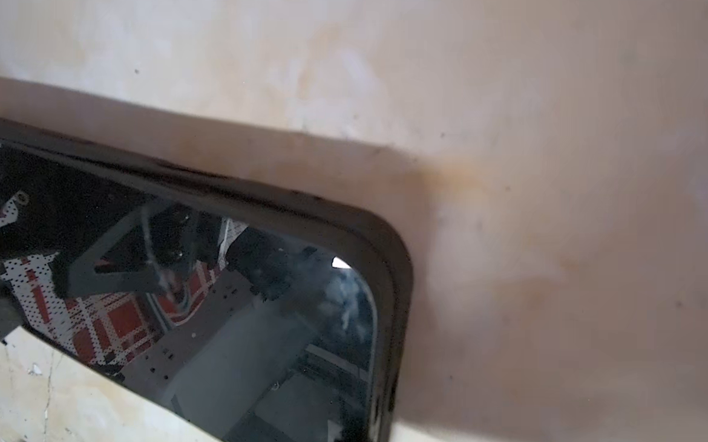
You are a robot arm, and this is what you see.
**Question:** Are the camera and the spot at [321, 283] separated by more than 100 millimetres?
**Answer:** no

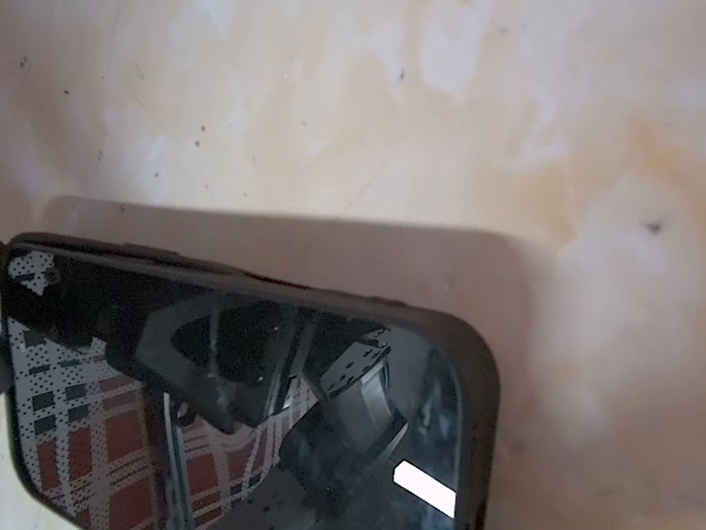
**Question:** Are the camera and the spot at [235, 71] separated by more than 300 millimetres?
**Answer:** no

